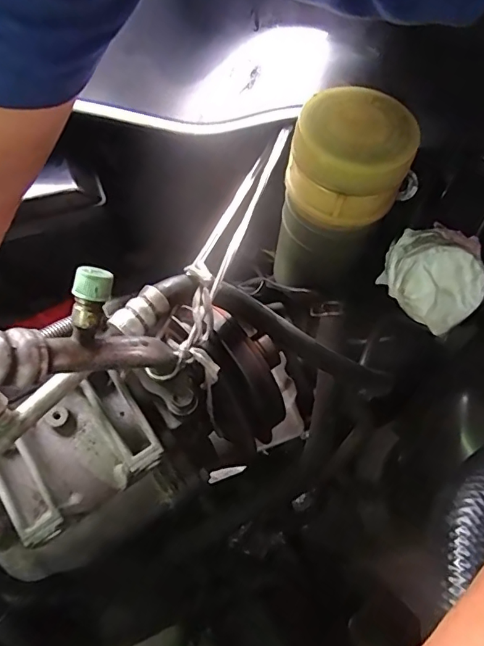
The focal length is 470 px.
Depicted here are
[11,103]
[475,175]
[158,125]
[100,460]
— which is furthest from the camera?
[158,125]

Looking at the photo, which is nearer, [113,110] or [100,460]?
[100,460]

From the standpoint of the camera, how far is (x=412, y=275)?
300 mm

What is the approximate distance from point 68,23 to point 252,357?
20.9 centimetres

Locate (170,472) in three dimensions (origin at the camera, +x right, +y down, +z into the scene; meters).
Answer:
(-0.044, 0.093, 0.292)

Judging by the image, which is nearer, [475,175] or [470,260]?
[470,260]

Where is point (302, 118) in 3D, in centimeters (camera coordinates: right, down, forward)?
(3.9, -13.1, 30.0)

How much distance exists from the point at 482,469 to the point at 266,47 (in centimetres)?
35.5

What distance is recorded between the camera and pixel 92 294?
197mm

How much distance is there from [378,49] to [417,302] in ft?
0.743

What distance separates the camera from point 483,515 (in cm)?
24.0

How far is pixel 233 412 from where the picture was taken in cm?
31.0

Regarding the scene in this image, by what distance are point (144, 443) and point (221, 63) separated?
0.306m

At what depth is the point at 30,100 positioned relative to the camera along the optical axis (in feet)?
0.737

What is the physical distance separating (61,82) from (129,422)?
188mm

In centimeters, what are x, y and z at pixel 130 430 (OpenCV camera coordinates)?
(-6.8, 6.6, 28.5)

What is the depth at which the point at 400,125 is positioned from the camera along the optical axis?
0.944 ft

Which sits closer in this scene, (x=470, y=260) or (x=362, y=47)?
(x=470, y=260)

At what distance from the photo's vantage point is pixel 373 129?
0.952 ft

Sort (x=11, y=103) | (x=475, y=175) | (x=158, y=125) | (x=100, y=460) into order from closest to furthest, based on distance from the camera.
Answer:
(x=11, y=103), (x=100, y=460), (x=475, y=175), (x=158, y=125)

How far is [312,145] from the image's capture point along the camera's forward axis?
0.966ft

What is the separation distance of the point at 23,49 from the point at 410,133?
0.704 feet

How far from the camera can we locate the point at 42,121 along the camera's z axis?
0.242m
